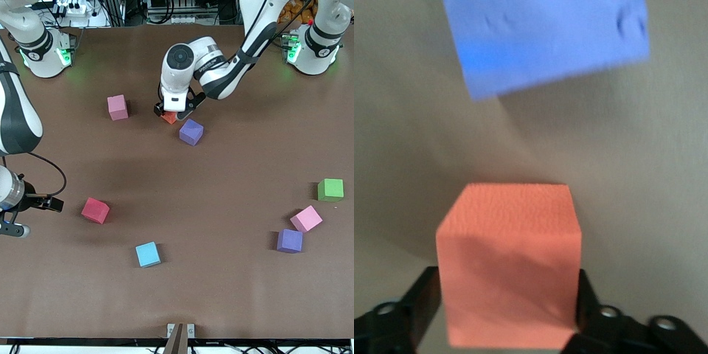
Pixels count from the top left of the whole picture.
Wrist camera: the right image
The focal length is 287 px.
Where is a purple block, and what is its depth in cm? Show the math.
Pixel: (551, 41)
Opposite edges: (456, 50), (649, 50)
Size in the image = 649 - 456 = 193 px
Actual size: about 5.9 cm
Distance from the camera = focal length * actual size / size in the image = 287 * 5.9 / 193 = 8.8 cm
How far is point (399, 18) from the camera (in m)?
0.138
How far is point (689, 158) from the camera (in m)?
0.155
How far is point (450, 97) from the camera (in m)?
0.150
